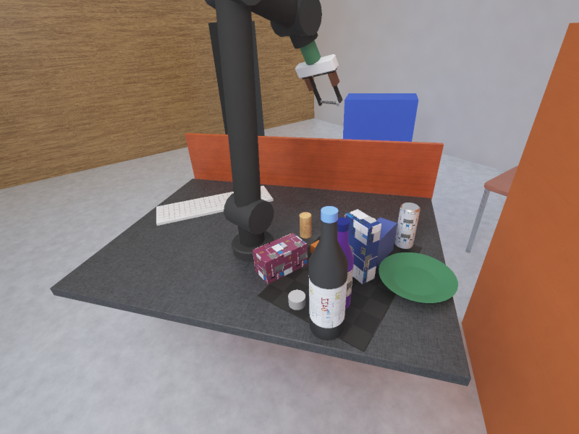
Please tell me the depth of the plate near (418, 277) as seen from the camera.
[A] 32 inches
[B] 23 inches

[A] 32 inches

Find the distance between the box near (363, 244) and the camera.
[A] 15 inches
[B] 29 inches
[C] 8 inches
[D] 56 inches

[B] 29 inches

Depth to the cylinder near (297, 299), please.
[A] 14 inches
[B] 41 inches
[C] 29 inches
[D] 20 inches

[C] 29 inches

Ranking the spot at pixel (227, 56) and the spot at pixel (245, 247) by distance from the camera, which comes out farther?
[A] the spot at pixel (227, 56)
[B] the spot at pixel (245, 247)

[B] the spot at pixel (245, 247)

